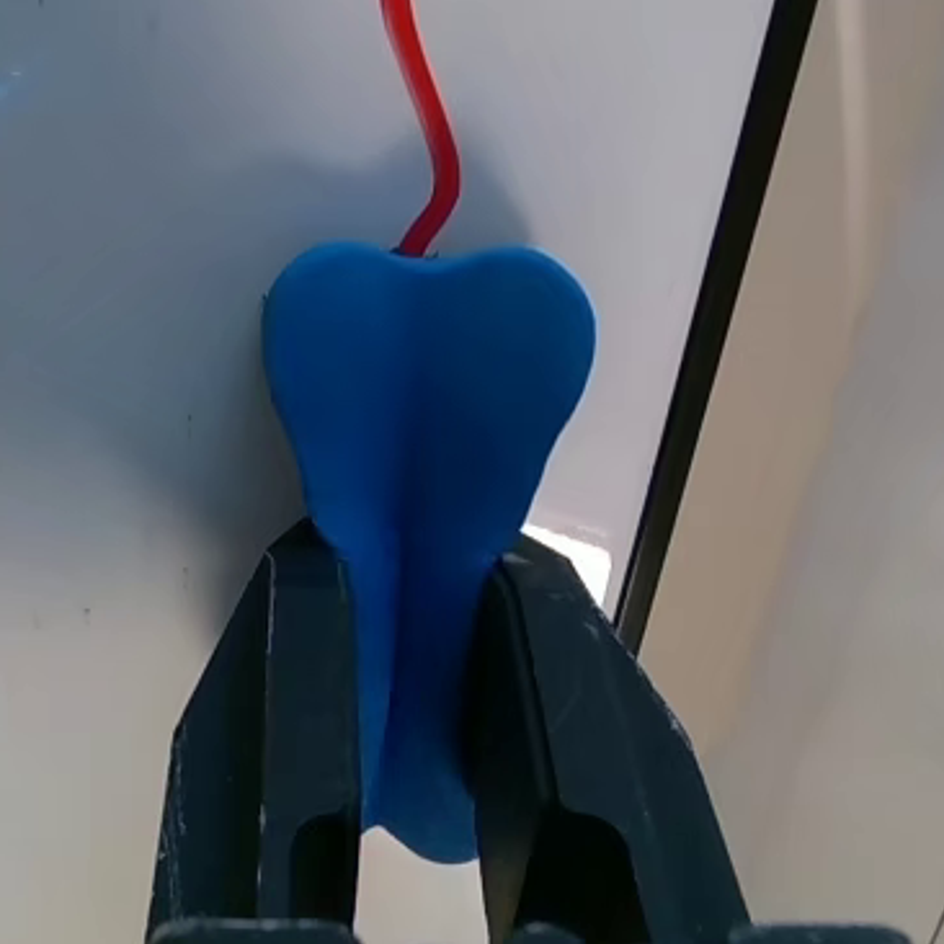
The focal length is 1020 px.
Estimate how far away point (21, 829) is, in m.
0.145
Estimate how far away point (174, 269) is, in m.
0.119
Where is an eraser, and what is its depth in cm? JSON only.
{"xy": [429, 408], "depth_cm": 10.6}
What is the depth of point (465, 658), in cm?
11.2
